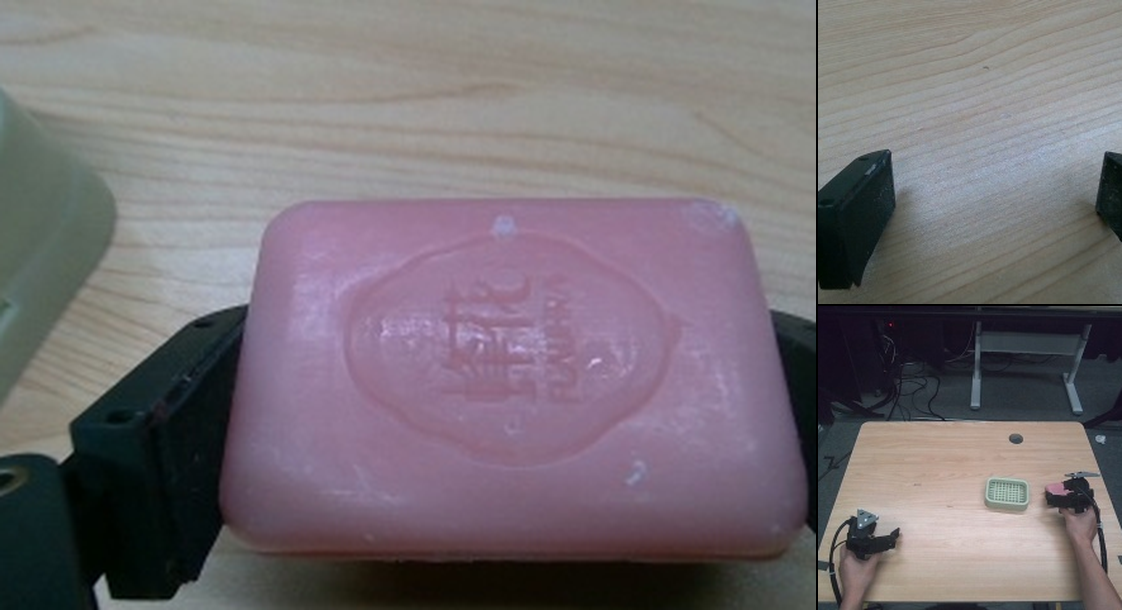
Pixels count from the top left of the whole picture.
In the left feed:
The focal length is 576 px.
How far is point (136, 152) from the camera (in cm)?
13.6
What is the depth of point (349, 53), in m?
0.147
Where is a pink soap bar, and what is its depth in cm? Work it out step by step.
Location: (513, 376)
Edge pixels: (241, 380), (783, 380)
Apparent size = 783 - 241 = 542 px
Actual size ≈ 6.9 cm
Distance = focal length * actual size / apparent size = 576 * 6.9 / 542 = 7.3 cm
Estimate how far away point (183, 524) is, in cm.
6.8
